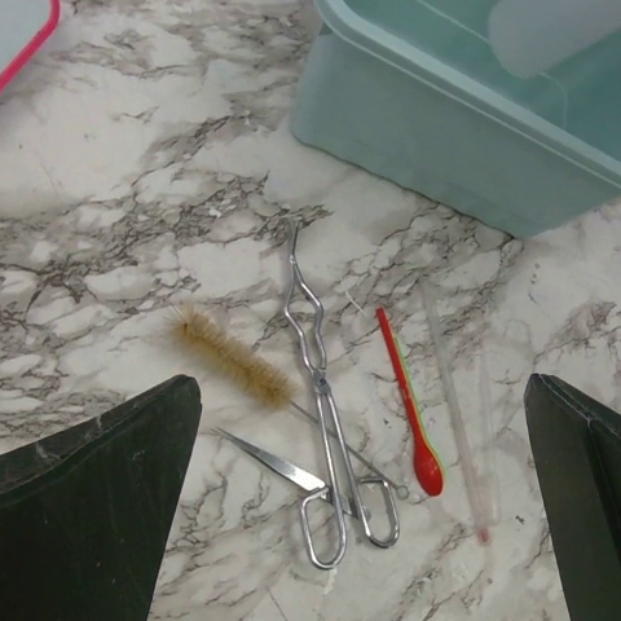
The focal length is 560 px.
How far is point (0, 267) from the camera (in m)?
0.331
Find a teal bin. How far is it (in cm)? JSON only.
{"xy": [522, 149], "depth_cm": 40.1}
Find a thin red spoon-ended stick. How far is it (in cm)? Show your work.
Pixel: (426, 465)
Endpoints: (396, 341), (434, 496)
Apparent size = √((434 - 396)² + (496 - 341)²) = 160 px
Physical size ≈ 11.8 cm
Depth = focal length × physical size / apparent size = 560 × 11.8 / 160 = 41.3 cm
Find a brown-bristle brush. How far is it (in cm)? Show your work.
Pixel: (202, 337)
Endpoints: (175, 317), (290, 402)
Apparent size = √((290 - 175)² + (402 - 317)²) = 143 px
Physical size ≈ 9.4 cm
Depth = focal length × physical size / apparent size = 560 × 9.4 / 143 = 36.8 cm
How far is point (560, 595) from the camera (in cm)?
43.6
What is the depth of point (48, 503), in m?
0.082
